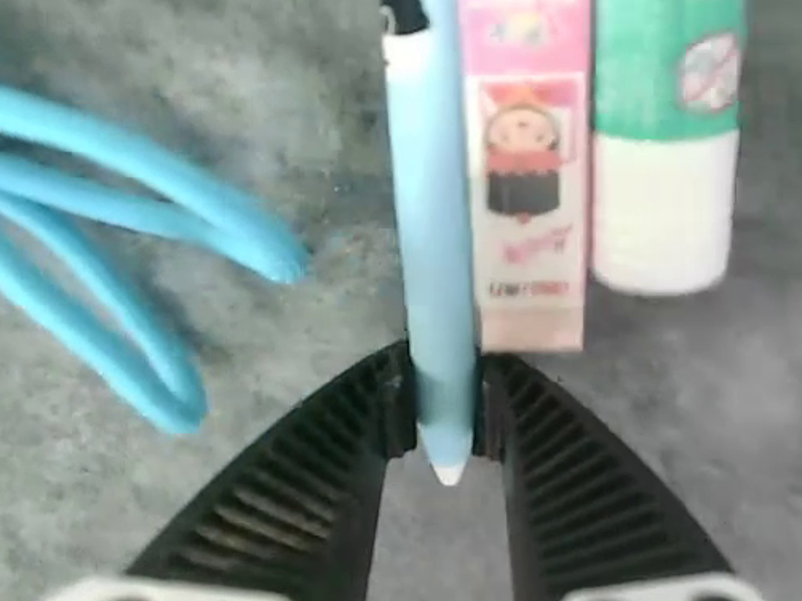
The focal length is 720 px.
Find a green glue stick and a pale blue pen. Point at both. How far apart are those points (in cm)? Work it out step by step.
Green glue stick: at (665, 80), depth ≈ 9.4 cm
Pale blue pen: at (425, 111), depth ≈ 9.7 cm
Difference across the image ≈ 3.2 cm
Depth difference = 9.7 - 9.4 = 0.3 cm
Straight-line distance = √(difference across the image² + depth difference²) = √(3.2² + 0.3²) = 3.2 cm
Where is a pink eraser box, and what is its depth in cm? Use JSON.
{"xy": [521, 143], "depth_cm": 10.0}
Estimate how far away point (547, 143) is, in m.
0.100
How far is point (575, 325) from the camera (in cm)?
11.3
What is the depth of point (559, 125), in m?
0.099
